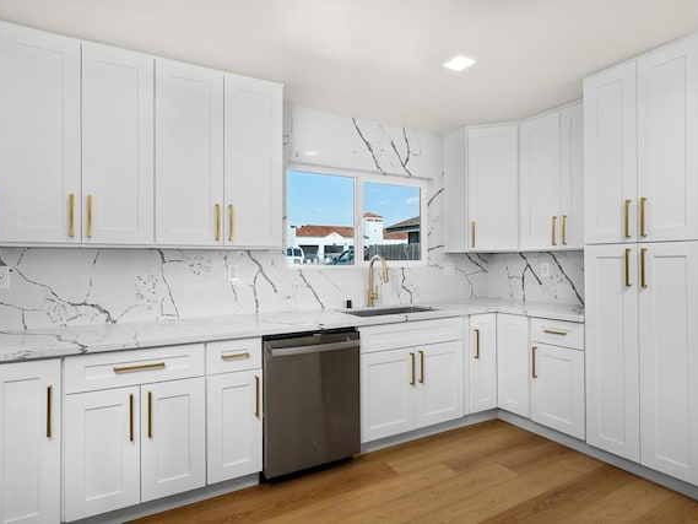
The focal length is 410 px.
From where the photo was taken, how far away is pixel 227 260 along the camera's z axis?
2874 millimetres

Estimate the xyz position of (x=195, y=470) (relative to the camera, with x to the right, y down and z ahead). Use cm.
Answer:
(-80, 109, 215)

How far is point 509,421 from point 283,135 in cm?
286

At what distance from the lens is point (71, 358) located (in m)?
1.88

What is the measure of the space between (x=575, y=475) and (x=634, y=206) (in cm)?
164

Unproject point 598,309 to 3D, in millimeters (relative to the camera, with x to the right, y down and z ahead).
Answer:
(1568, 302, 2643)

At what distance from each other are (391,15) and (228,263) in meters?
1.81

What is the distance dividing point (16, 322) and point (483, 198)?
3.41 m

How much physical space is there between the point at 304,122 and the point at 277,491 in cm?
252

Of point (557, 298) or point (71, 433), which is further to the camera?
point (557, 298)

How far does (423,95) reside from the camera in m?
2.95

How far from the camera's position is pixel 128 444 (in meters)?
1.99

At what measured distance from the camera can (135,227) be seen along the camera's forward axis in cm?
228

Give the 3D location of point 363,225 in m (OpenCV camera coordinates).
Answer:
(0.12, -0.31, 3.55)

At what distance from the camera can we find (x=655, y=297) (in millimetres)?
2349

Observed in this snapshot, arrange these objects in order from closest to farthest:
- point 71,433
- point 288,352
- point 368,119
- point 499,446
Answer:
point 71,433
point 288,352
point 499,446
point 368,119

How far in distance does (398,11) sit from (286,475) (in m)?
2.59

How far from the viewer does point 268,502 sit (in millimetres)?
2210

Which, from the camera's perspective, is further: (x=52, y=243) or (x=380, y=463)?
(x=380, y=463)

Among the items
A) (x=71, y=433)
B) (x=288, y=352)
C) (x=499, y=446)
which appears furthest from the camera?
(x=499, y=446)

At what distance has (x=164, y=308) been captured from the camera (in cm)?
266

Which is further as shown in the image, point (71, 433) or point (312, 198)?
point (312, 198)

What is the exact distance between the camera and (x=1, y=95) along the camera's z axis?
197 centimetres
